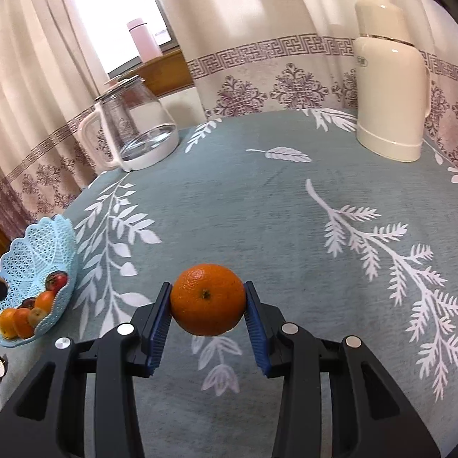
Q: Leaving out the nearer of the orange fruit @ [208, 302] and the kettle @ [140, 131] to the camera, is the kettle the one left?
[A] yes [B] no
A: A
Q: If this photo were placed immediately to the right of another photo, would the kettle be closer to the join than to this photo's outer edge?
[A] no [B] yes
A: B
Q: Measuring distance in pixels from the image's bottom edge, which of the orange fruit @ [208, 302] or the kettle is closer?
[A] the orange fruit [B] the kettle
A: A
